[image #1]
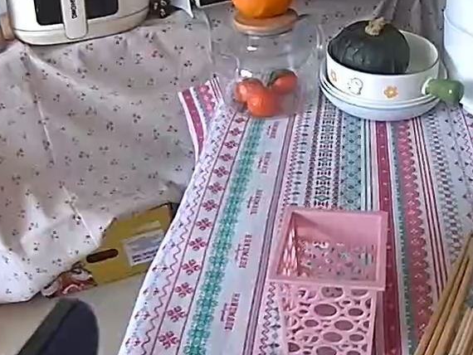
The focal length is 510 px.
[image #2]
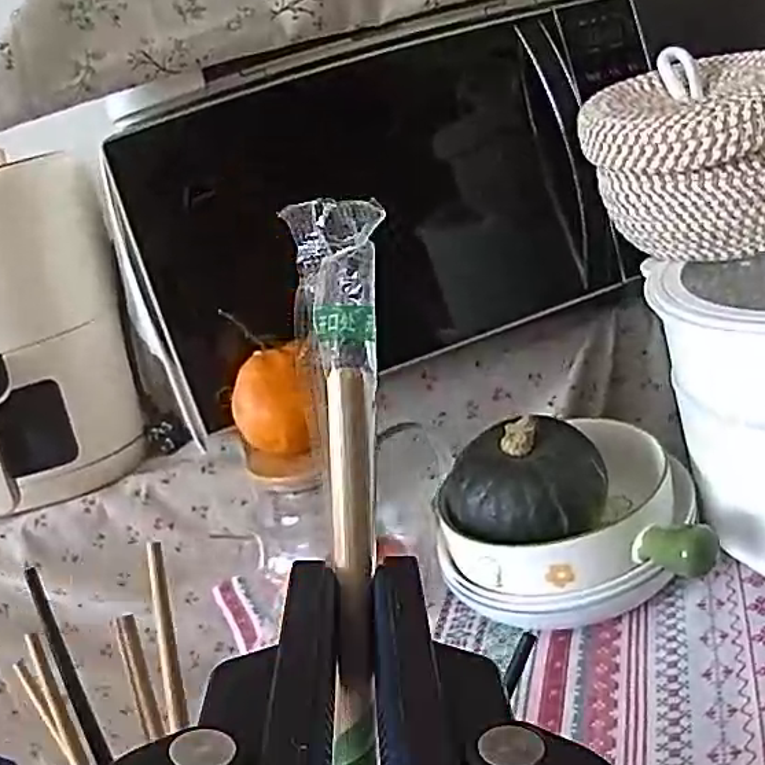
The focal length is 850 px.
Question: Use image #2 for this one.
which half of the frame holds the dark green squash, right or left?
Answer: Right

